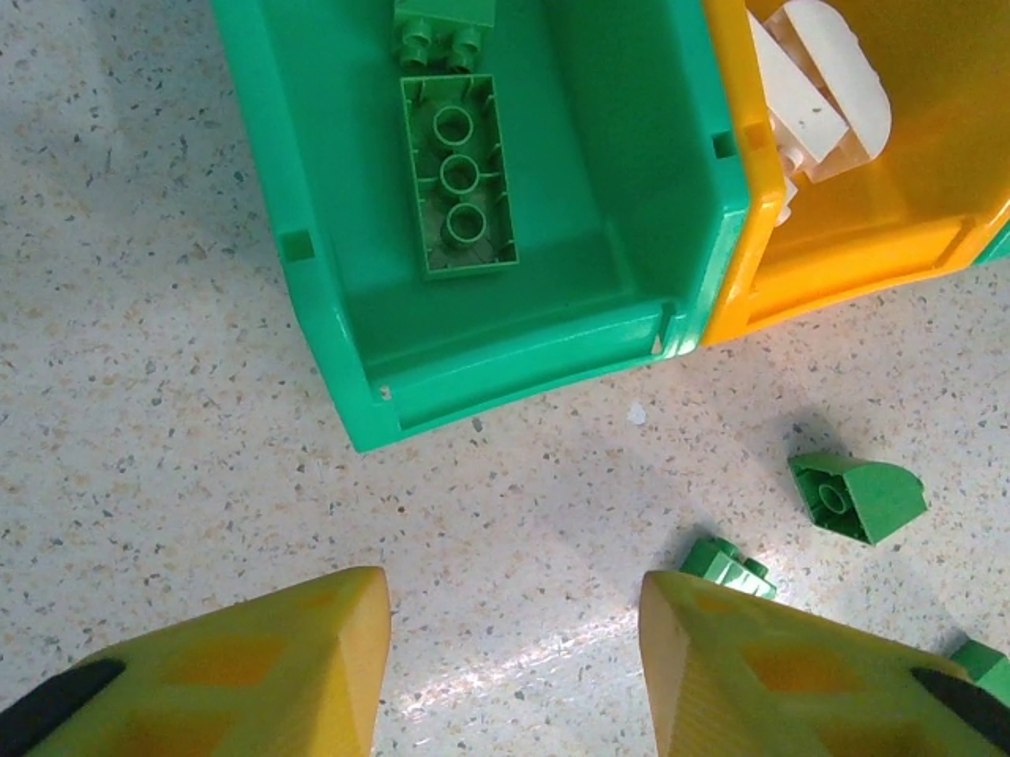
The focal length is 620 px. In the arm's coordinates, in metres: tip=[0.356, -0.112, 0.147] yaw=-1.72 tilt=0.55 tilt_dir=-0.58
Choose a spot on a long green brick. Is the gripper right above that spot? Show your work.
Long green brick: at (460, 177)
Going straight down, the gripper lands at: (425, 478)
Gap right in the picture ≈ 0.010 m
Gap up in the picture ≈ 0.104 m
Picture right, in the arm's axes = (cos(yaw), sin(yaw)) = (cos(-1.72), sin(-1.72)) = (-0.149, -0.989)
Picture up, in the arm's axes = (-sin(yaw), cos(yaw)) = (0.989, -0.149)
Move = gap right × picture right + gap up × picture up = 0.010 × (-0.149, -0.989) + 0.104 × (0.989, -0.149) = (0.101, -0.025) m
Target = tip + move = (0.356, -0.112) + (0.101, -0.025) = (0.457, -0.137) m
Distance to move = √(0.101² + (-0.025)²) = 0.104 m
Lined up (within 0.02 m)? 0.104 ≥ 0.02, so no
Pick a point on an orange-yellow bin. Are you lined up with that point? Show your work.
Orange-yellow bin: at (837, 261)
Going straight down, the gripper lands at: (425, 478)
Gap right in the picture ≈ 0.136 m
Gap up in the picture ≈ 0.076 m
Picture right, in the arm's axes = (cos(yaw), sin(yaw)) = (cos(-1.72), sin(-1.72)) = (-0.149, -0.989)
Picture up, in the arm's axes = (-sin(yaw), cos(yaw)) = (0.989, -0.149)
Move = gap right × picture right + gap up × picture up = 0.136 × (-0.149, -0.989) + 0.076 × (0.989, -0.149) = (0.055, -0.146) m
Target = tip + move = (0.356, -0.112) + (0.055, -0.146) = (0.411, -0.258) m
Distance to move = √(0.055² + (-0.146)²) = 0.156 m
Lined up (within 0.02 m)? 0.156 ≥ 0.02, so no
